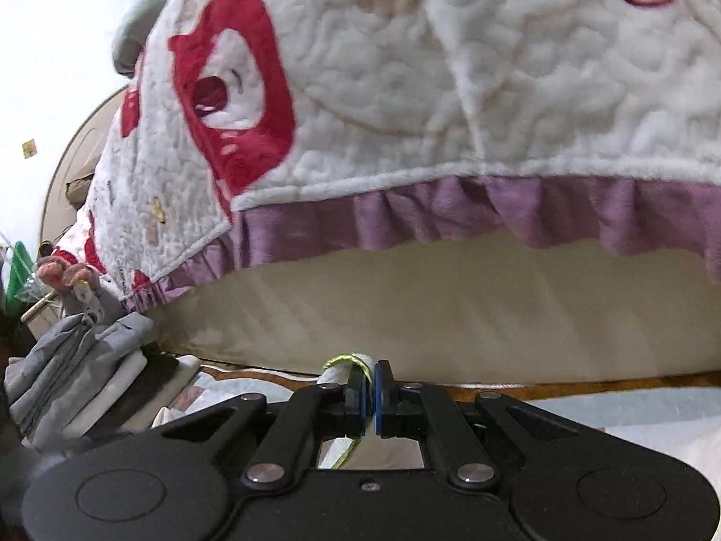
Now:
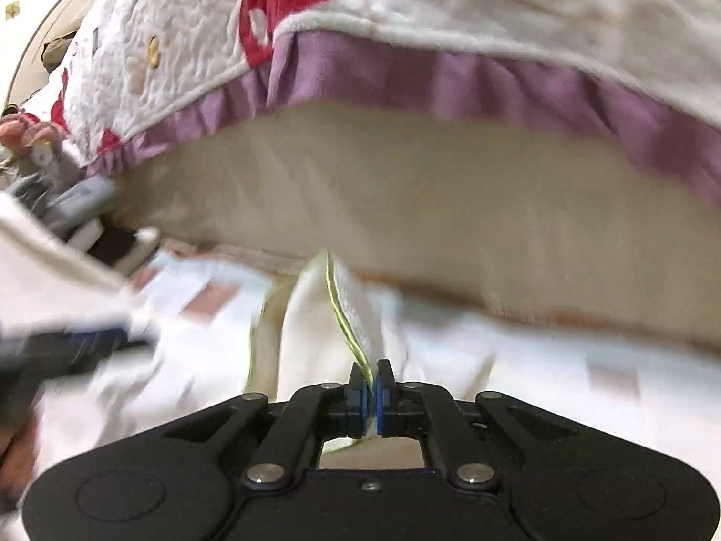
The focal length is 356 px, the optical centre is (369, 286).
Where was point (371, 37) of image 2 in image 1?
[297, 200]
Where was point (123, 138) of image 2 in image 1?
[152, 279]
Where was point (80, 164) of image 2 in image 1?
[119, 298]
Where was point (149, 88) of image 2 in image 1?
[163, 239]
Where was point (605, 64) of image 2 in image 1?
[478, 162]
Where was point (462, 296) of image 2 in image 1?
[442, 384]
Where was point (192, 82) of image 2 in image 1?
[194, 236]
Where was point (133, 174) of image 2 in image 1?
[167, 306]
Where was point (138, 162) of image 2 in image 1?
[168, 300]
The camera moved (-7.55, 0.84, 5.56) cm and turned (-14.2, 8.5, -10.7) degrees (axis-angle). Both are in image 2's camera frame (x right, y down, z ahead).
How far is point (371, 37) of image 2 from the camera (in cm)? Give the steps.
Match in image 1: (297, 200)
Lens distortion: too large to triangulate
Estimated depth: about 17.8 cm
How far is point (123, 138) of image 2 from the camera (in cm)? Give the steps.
Match in image 1: (152, 279)
Lens distortion: too large to triangulate
Estimated depth: about 44.8 cm
